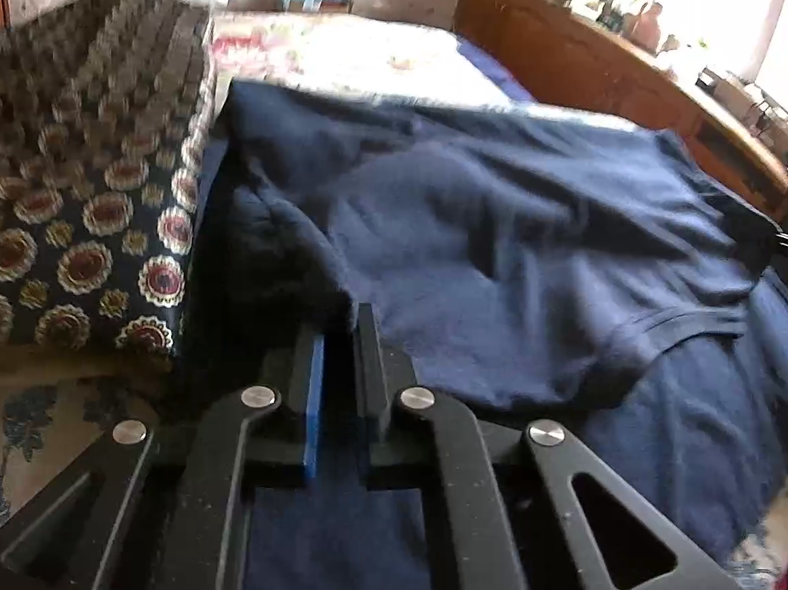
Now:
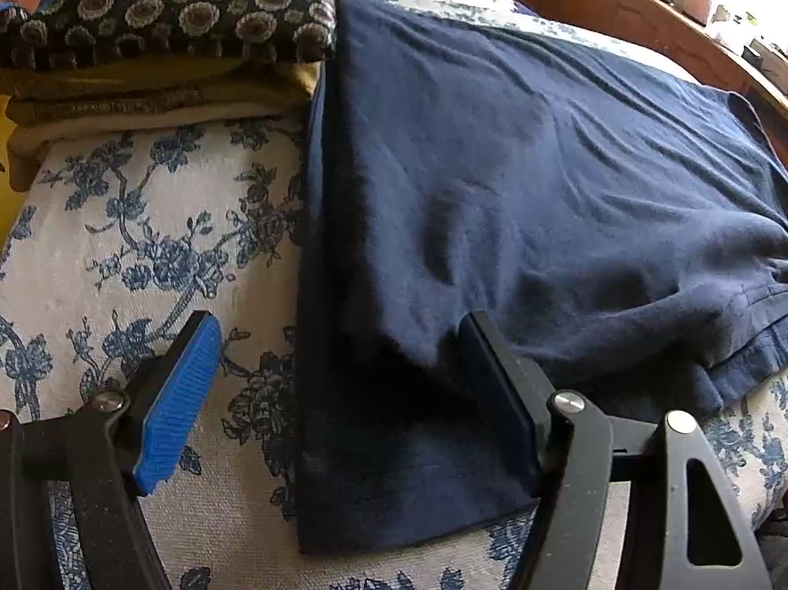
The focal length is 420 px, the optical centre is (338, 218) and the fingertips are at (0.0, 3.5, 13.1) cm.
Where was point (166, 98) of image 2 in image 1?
[2, 363]
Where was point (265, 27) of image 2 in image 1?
[74, 330]
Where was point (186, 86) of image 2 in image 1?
[18, 355]
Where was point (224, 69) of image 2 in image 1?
[44, 347]
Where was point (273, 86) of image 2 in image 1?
[112, 357]
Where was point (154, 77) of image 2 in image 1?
out of view
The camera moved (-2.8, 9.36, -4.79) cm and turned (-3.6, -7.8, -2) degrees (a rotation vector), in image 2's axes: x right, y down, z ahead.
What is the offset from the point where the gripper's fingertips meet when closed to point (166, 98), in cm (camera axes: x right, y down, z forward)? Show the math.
Same point in image 1: (2, 363)
Lens distortion: too large to triangulate
Depth ≈ 17.1 cm
Right of the camera ≈ -7.7 cm
Down from the camera ≈ -5.4 cm
From the fingertips = (right, down, depth) − fingertips = (-7.7, -5.4, 17.1) − (0.0, 3.5, 13.1) = (-7.7, -8.9, 4.0) cm
If I closed now, would that point be between the fingertips? no
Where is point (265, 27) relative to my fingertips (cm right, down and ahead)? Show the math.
Same point in image 1: (74, 330)
Lens distortion: too large to triangulate
Depth ≈ 14.8 cm
Right of the camera ≈ -2.8 cm
Down from the camera ≈ -7.3 cm
From the fingertips = (right, down, depth) − fingertips = (-2.8, -7.3, 14.8) − (0.0, 3.5, 13.1) = (-2.8, -10.8, 1.7) cm
If I closed now, would that point be between the fingertips? no
